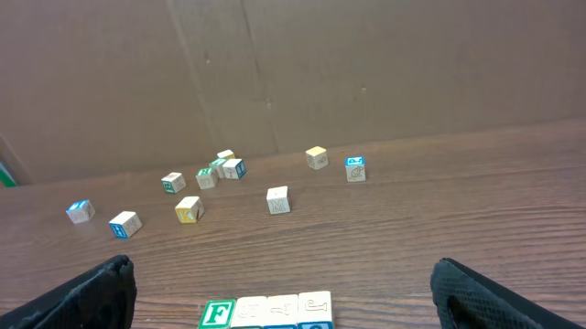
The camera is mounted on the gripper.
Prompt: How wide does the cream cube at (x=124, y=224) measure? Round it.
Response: Approximately 4 centimetres.

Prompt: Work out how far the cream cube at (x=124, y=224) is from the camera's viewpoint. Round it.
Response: The depth is 47 centimetres.

